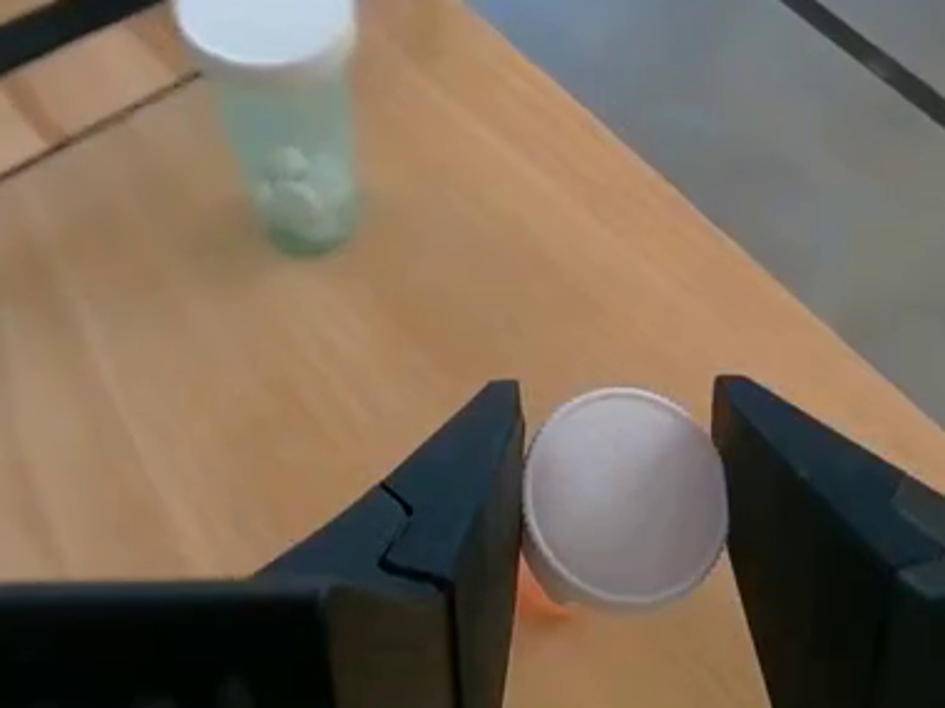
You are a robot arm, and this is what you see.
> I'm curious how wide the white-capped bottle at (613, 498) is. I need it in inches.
Close to 0.9 in.
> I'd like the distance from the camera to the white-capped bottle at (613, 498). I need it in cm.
It's about 9.0 cm away.
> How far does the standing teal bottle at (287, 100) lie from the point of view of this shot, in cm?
12.9 cm or so.
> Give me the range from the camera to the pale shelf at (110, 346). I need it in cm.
Its depth is about 15.8 cm.
